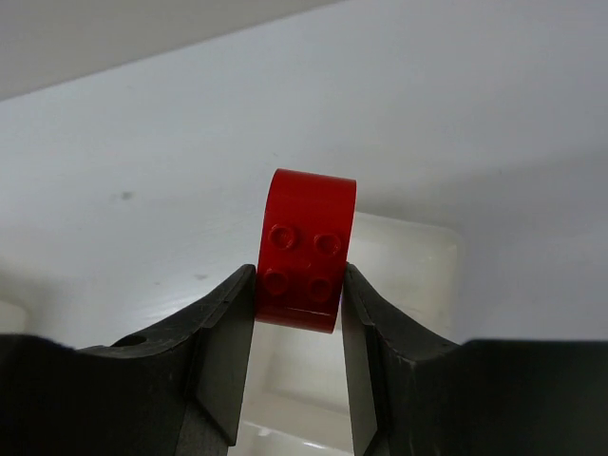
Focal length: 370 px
I'd like to know which is nearer the camera: the red brick near 304,251 or the spot at 442,306.
=> The red brick near 304,251 is the nearer one.
Compute the depth of the spot at 237,19 in camera coordinates. In centimetres, please.
=> Approximately 37.5 cm.
Along the viewing direction, how far away is the spot at 561,152? In centimetres, please.
=> I'd estimate 34.1 cm.
